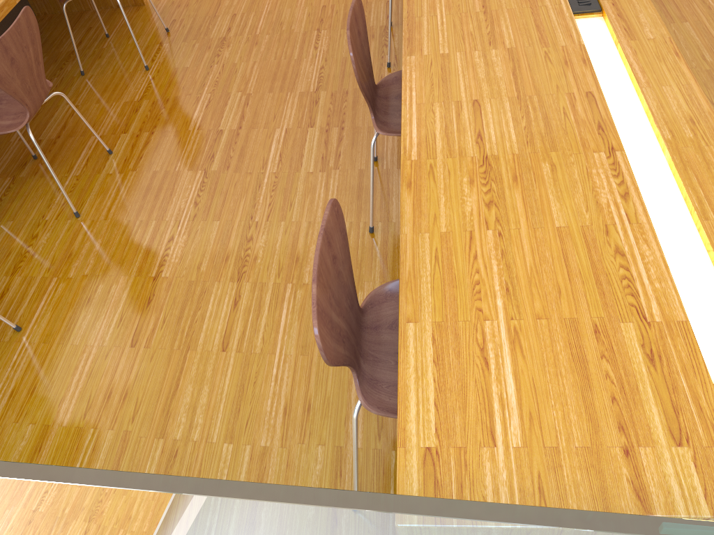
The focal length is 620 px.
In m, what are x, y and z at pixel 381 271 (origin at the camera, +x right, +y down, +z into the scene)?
(0.08, 0.01, 2.09)

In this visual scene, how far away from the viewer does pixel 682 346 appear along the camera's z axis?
3.53 ft

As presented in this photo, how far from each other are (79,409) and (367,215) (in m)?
1.15

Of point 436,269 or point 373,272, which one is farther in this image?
point 373,272

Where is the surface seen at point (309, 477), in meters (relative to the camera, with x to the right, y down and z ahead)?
(-0.13, 0.55, 1.63)

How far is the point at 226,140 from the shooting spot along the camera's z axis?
272 cm

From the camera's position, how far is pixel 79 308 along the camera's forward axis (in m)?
2.14

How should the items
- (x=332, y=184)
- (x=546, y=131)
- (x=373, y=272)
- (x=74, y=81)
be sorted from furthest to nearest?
(x=74, y=81)
(x=332, y=184)
(x=373, y=272)
(x=546, y=131)

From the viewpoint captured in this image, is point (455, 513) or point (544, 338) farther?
point (544, 338)

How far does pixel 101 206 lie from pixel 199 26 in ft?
4.95

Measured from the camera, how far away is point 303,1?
11.7ft

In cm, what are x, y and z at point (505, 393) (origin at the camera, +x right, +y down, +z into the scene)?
(25, 21, 106)

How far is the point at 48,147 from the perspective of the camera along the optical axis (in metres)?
2.85

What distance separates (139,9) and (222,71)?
1067mm

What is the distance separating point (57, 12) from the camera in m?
3.85

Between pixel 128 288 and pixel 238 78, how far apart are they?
4.46 feet

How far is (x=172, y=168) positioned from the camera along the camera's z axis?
2.63 m

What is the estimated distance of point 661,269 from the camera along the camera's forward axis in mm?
1192

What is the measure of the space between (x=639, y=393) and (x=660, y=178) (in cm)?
59

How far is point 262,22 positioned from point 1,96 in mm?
1495

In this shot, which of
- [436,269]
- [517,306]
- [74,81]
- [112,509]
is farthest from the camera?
[74,81]

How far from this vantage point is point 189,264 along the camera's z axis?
7.29 ft

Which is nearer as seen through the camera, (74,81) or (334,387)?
(334,387)
